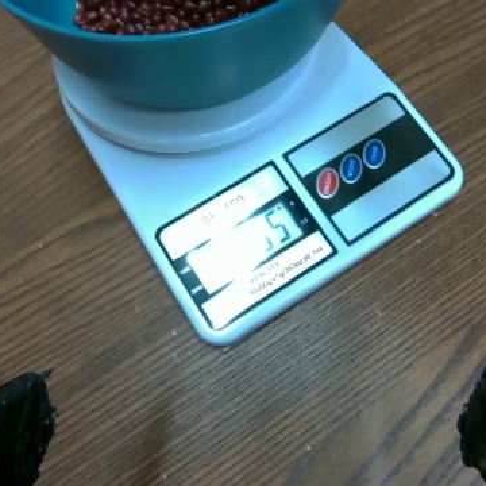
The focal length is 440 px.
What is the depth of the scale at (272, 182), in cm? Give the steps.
Actual span ≈ 15.0 cm
Edges: (126, 212), (370, 60)
Apparent span = √((370 − 126)² + (212 − 60)²) = 287 px
Distance from the camera = focal length × actual span / apparent span = 440 × 15.0 / 287 = 23.0 cm
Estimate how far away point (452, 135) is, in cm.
24.0
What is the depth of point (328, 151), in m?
0.217
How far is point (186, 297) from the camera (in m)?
0.198
